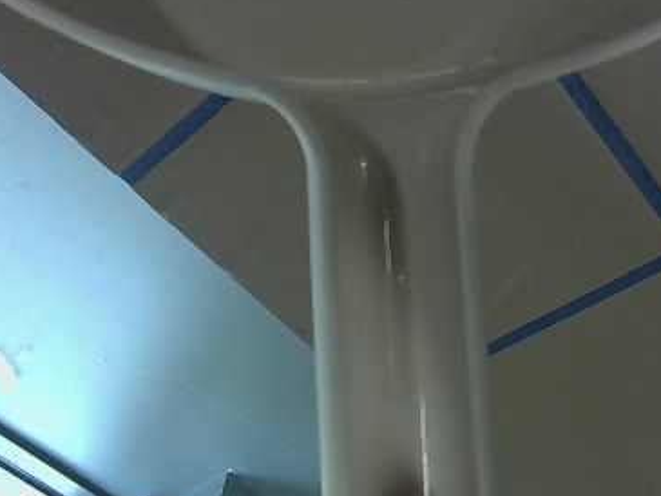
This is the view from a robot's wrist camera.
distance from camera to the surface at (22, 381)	1.797 m
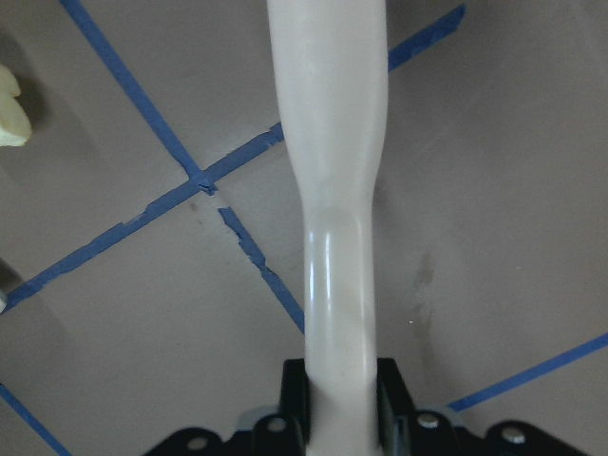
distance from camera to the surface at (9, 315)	0.317 m
